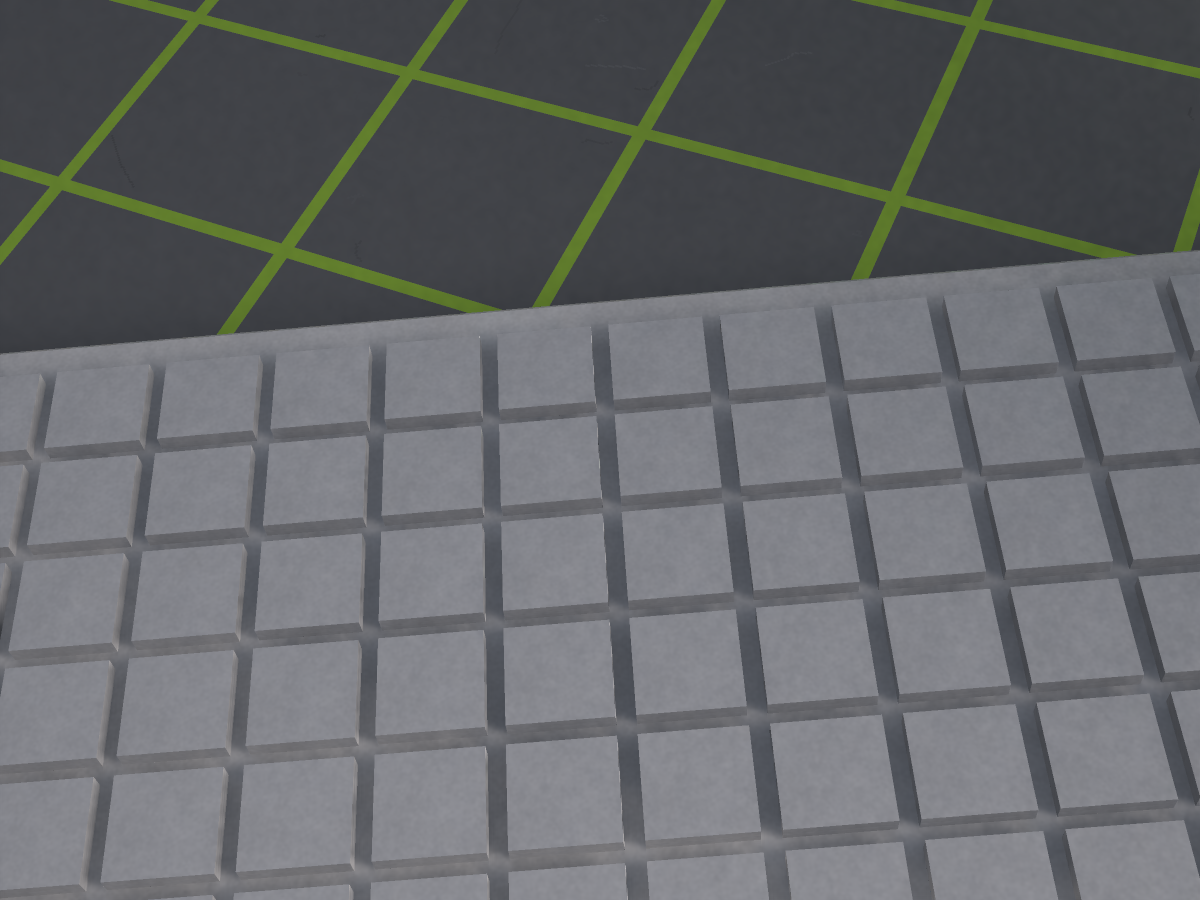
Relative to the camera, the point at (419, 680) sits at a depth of 24.1cm.
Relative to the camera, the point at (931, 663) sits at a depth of 23.7cm.
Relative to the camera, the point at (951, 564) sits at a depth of 24.6cm.
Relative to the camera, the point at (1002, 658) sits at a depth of 23.7cm.
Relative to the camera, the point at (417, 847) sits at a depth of 22.6cm.
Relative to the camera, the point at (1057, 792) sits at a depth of 22.4cm.
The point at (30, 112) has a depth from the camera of 34.4cm.
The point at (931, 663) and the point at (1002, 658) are 1.0cm apart.
